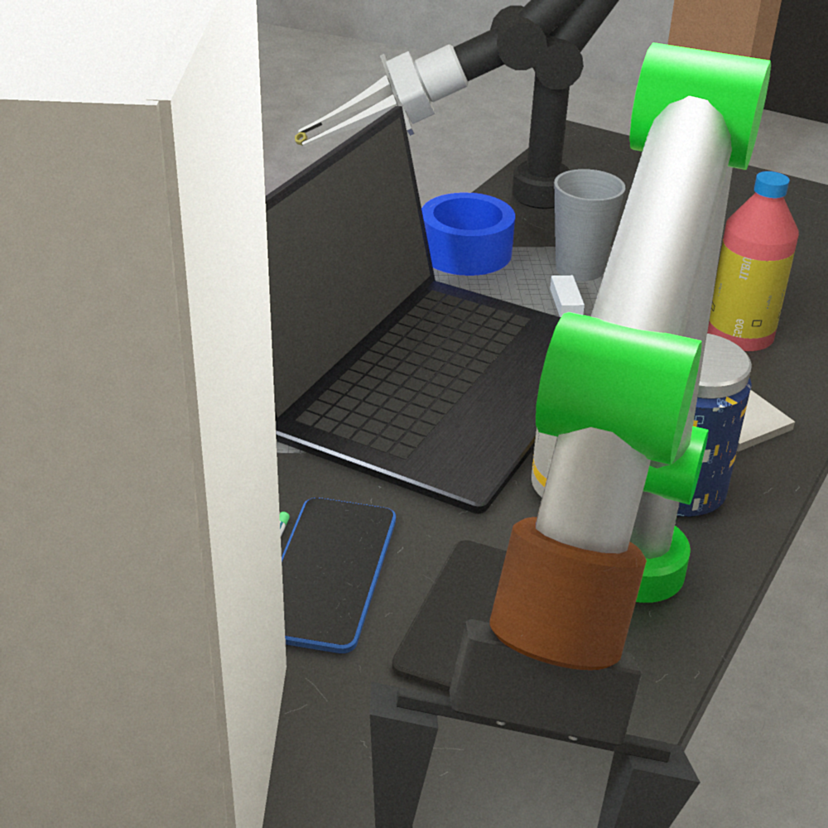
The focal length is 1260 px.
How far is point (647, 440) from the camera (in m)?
0.534
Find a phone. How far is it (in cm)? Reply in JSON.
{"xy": [333, 572], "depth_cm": 96.6}
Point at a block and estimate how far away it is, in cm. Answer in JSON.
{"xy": [566, 295], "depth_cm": 129.5}
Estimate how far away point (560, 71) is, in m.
1.394
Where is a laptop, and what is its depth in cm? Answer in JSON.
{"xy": [392, 334], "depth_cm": 123.3}
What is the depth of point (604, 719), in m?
0.569
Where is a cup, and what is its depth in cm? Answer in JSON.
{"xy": [585, 221], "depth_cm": 130.3}
